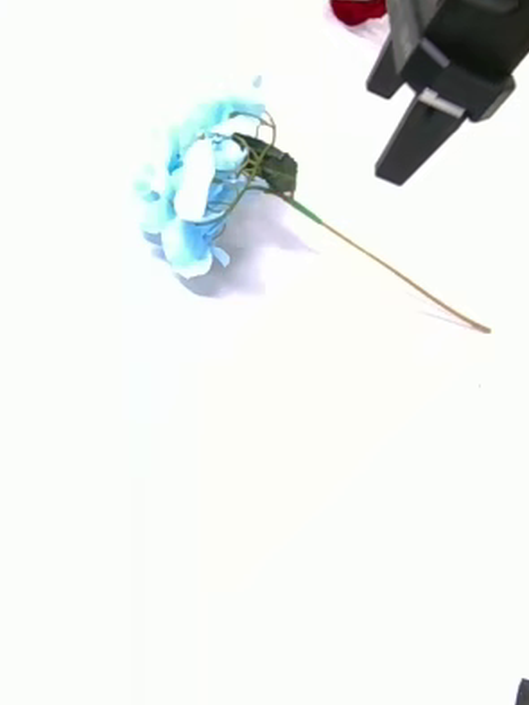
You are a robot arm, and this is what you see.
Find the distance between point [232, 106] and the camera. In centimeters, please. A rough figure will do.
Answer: 48 cm
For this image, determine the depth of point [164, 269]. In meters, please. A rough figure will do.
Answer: 0.50 m
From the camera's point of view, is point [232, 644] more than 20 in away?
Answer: No
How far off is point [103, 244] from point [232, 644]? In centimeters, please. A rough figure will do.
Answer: 28 cm
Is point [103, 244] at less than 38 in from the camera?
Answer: Yes
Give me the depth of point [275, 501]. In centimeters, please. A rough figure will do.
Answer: 45 cm
